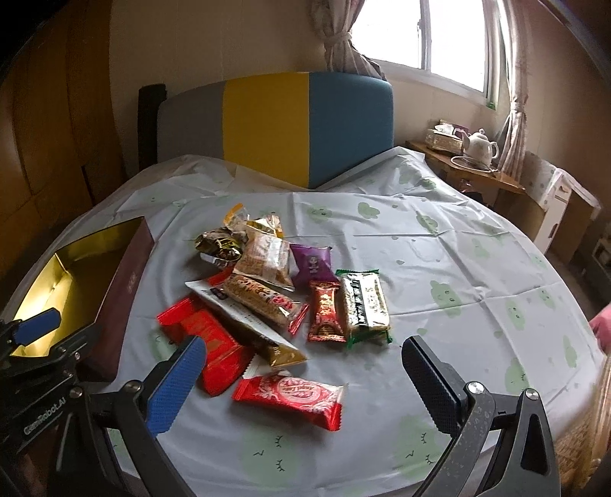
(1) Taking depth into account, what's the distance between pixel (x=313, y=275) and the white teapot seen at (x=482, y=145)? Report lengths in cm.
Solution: 106
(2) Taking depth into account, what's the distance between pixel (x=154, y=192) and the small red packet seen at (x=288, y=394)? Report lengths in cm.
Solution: 66
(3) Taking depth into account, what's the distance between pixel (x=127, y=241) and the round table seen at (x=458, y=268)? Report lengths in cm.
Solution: 56
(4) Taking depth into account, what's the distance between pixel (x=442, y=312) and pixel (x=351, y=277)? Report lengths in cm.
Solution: 12
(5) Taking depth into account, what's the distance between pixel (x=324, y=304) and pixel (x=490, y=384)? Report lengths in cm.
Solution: 21
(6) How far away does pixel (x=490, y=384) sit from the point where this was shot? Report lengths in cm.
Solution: 16
